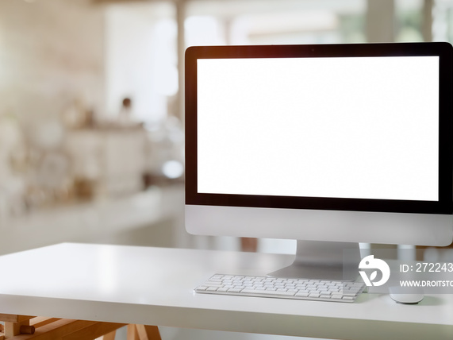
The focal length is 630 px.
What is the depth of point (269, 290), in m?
1.064
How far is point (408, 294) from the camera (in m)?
1.008
